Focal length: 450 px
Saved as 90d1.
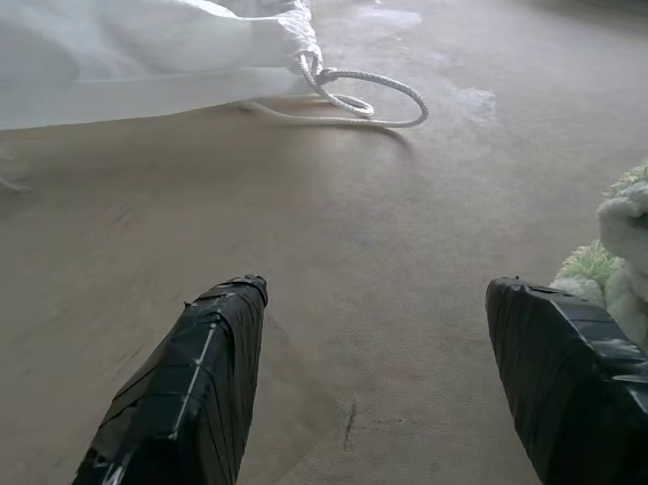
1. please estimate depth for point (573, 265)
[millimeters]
The camera is 119 mm from point (573, 265).
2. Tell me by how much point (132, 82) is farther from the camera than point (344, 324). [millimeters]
By about 57 mm.
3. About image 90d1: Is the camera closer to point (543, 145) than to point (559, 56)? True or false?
true
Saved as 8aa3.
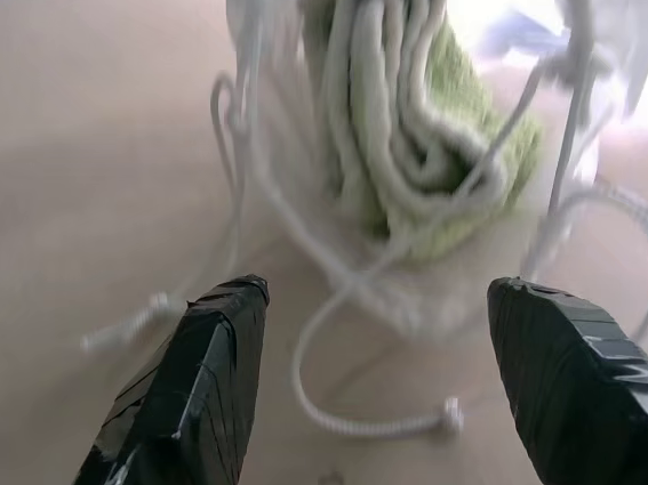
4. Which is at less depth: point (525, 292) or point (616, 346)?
It's point (616, 346).
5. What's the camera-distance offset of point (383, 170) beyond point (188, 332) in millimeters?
Just about 86 mm.
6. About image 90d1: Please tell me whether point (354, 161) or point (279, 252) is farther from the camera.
Point (354, 161) is the more distant one.
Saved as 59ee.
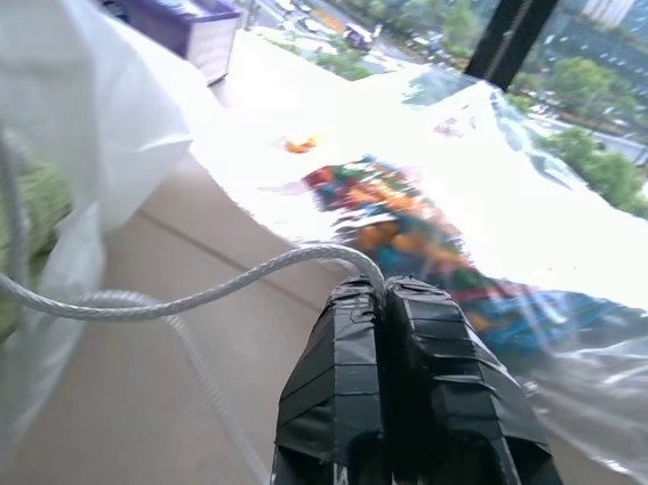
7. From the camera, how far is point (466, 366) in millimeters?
64 mm from the camera.
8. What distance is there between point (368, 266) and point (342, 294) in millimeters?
Estimated: 14 mm.
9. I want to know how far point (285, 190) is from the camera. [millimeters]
It's about 297 mm away.
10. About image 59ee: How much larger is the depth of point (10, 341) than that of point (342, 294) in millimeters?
Roughly 69 mm.
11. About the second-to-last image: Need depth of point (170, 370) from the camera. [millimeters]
Somewhere near 63 mm.
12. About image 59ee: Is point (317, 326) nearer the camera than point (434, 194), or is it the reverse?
Closer: point (317, 326)
